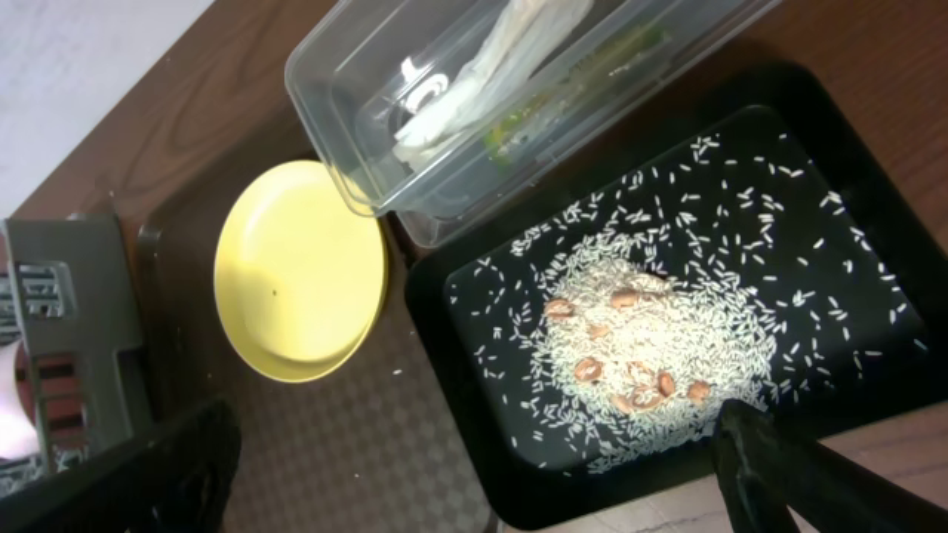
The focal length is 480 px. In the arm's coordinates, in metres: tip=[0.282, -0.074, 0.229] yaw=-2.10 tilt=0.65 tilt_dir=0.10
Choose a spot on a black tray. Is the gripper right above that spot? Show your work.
Black tray: pixel (775, 98)
Spot straight below the gripper: (620, 347)
Gap right in the image ≈ 0.089 m
Gap up in the image ≈ 0.146 m
Image right, in the arm's axes = (cos(yaw), sin(yaw)) = (cos(-2.10), sin(-2.10)) = (-0.505, -0.863)
Image up, in the arm's axes = (-sin(yaw), cos(yaw)) = (0.863, -0.505)
Move = gap right * image right + gap up * image up = 0.089 * (-0.505, -0.863) + 0.146 * (0.863, -0.505) = (0.081, -0.151) m
New position = tip + move = (0.282, -0.074) + (0.081, -0.151) = (0.363, -0.225) m
Length of the move = sqrt(0.081^2 + (-0.151)^2) = 0.171 m
Lined up (within 0.02 m)? 0.171 >= 0.02, so no
